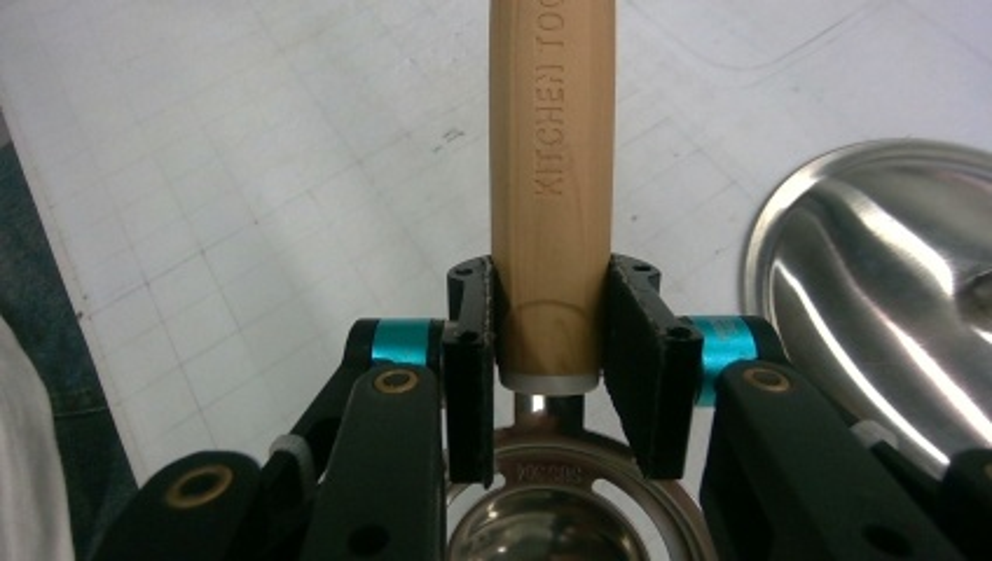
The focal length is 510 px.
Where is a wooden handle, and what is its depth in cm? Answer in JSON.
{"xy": [553, 36], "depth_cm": 9.0}
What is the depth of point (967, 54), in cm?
22.0
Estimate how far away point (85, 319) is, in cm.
19.4
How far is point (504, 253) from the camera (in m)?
0.10
